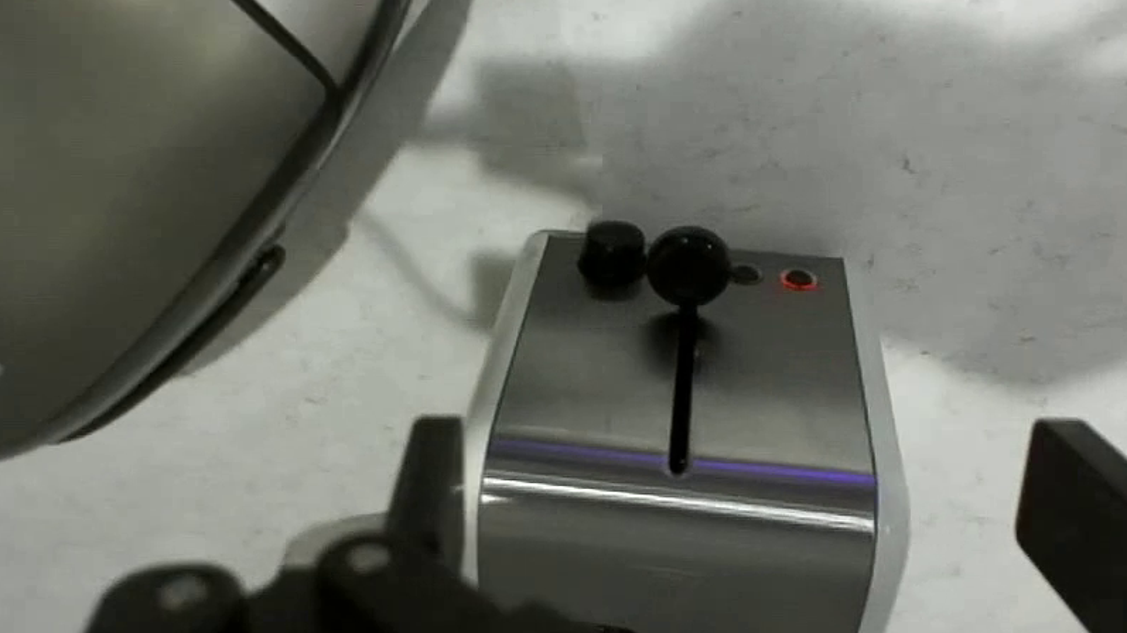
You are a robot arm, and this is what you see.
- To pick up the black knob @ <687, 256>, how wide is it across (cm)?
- 3.2 centimetres
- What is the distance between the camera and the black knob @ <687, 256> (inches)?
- 15.5 inches
